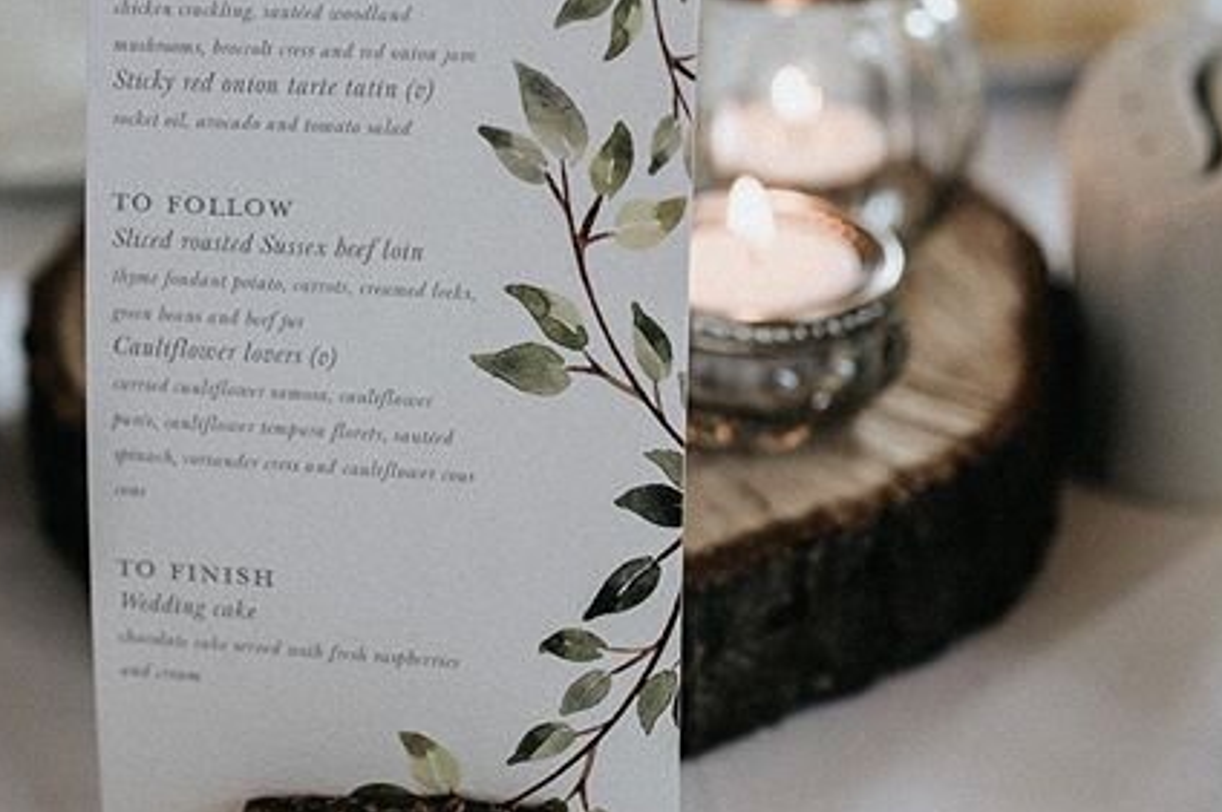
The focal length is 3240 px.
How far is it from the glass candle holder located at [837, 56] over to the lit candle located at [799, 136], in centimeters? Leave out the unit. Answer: 2.0
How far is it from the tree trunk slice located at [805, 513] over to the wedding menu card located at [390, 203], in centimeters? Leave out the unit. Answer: 11.5
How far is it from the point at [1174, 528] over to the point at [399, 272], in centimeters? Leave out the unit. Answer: 21.6
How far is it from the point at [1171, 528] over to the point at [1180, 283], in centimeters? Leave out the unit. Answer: 5.5
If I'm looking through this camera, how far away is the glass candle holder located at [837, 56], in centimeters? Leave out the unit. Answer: 73.6
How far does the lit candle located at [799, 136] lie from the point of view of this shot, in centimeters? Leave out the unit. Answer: 73.5
